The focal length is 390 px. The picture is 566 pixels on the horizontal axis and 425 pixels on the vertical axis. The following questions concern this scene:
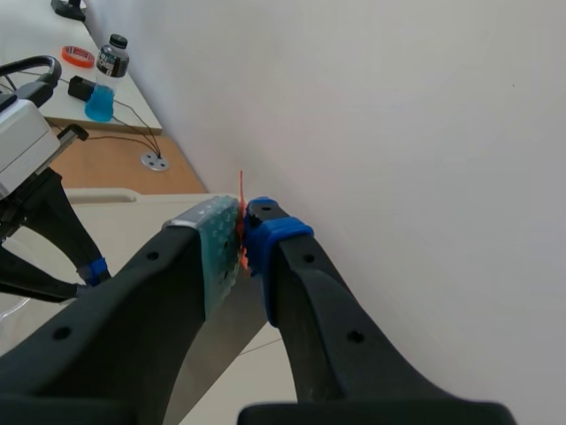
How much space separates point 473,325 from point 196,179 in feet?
2.41

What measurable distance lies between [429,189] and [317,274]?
58.8 centimetres

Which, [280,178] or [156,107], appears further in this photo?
[156,107]

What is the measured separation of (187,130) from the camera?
1085 millimetres

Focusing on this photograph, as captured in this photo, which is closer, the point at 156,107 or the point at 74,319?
the point at 74,319

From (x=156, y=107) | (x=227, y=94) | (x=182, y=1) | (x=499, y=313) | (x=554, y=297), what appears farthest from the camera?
(x=156, y=107)

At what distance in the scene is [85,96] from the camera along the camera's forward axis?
1.03 m

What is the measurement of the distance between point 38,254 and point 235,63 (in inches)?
25.97

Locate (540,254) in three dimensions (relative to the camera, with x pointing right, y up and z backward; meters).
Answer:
(0.346, -0.056, -0.525)

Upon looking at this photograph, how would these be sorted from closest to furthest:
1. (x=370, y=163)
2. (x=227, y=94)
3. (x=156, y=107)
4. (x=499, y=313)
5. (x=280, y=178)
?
(x=499, y=313) < (x=370, y=163) < (x=280, y=178) < (x=227, y=94) < (x=156, y=107)

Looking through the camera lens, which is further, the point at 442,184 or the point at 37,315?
the point at 442,184

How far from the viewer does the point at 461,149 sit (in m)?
0.58

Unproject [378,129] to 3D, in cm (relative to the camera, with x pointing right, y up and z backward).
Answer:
(16.5, 14.4, -67.9)

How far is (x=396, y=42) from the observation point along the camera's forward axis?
0.64 m

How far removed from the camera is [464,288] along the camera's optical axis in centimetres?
59.7

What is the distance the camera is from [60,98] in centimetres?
99.6

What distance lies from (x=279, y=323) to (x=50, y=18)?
5.165 feet

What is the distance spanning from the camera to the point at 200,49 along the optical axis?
3.342ft

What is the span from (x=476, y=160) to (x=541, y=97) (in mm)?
114

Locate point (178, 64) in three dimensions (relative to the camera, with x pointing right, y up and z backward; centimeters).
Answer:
(-29.5, 41.8, -109.4)

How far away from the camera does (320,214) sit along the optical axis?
781mm

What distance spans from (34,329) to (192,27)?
0.90 m

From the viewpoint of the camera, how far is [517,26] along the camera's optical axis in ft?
1.71
